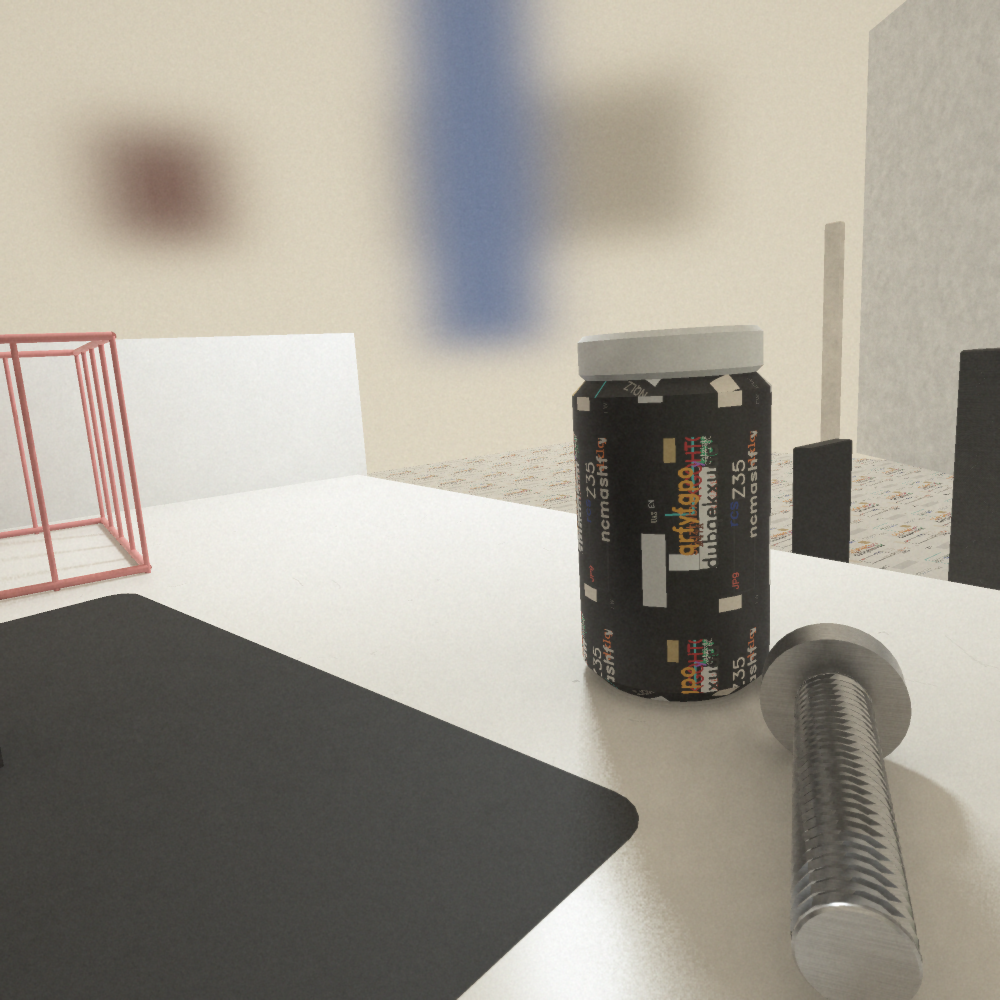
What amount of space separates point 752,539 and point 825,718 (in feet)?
0.245

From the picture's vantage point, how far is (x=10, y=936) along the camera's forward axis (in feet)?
0.526

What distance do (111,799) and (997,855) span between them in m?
0.229

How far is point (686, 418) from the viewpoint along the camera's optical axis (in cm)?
22.5

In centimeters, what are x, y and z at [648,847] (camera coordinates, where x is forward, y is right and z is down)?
(17.7, 3.6, 8.4)

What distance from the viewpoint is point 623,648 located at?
24.8 cm

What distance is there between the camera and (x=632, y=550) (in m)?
0.239

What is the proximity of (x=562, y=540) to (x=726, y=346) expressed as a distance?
266mm

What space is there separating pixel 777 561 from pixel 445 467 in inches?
193.31

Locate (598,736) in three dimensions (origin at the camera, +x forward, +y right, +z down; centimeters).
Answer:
(23.0, 3.1, 7.4)

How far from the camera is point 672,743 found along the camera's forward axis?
0.223 metres

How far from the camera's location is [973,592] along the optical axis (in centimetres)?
33.7

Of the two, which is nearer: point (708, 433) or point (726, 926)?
point (726, 926)

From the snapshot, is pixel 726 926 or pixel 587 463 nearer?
pixel 726 926

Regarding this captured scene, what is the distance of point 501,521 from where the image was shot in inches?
21.55

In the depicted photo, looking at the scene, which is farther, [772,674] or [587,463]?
[587,463]

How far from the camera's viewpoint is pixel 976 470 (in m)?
1.560
